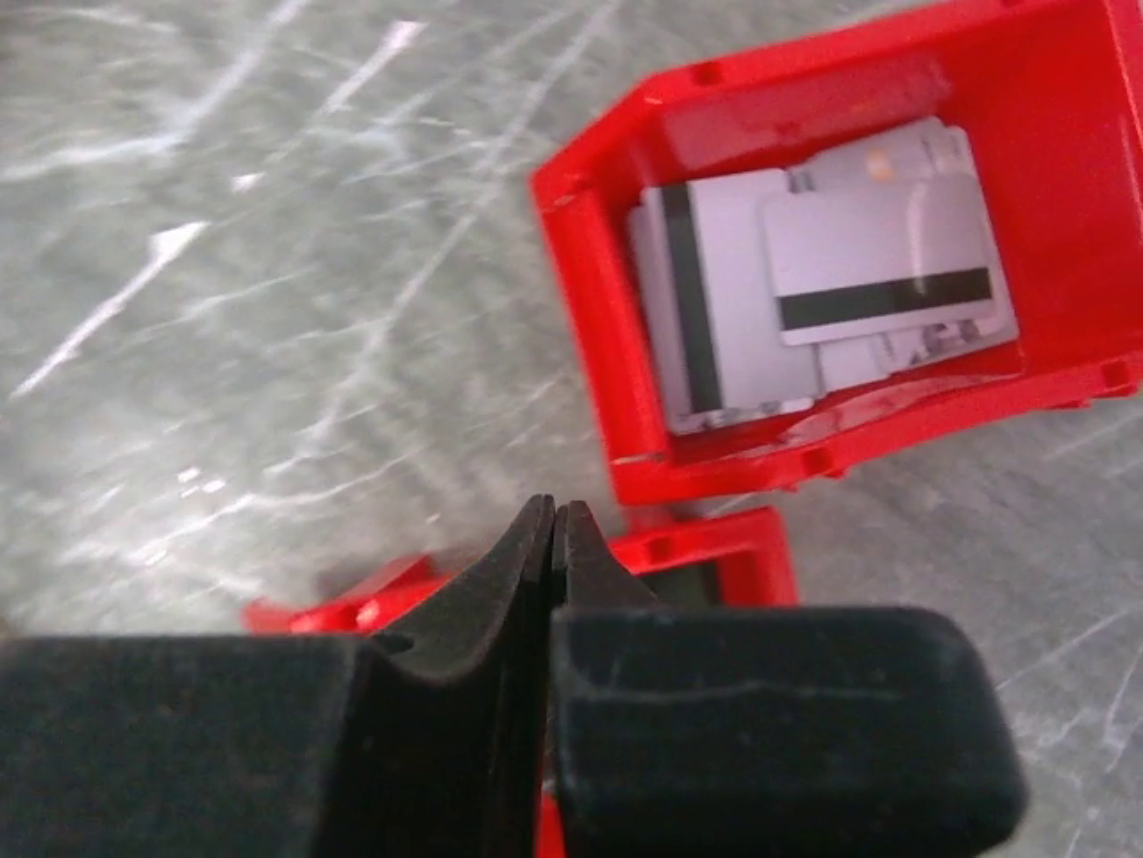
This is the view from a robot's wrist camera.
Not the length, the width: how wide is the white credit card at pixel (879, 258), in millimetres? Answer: 54 mm.
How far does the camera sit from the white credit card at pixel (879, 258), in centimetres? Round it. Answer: 26 cm.
